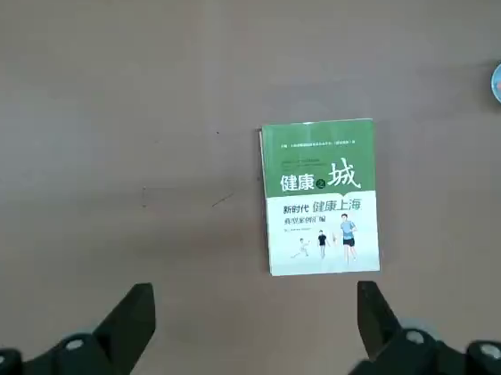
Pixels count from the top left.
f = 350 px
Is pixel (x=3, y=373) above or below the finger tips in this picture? below
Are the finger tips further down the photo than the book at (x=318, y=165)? yes
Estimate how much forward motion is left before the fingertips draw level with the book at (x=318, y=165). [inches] 15.3 inches
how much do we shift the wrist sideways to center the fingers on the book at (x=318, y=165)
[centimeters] 7.1 centimeters right
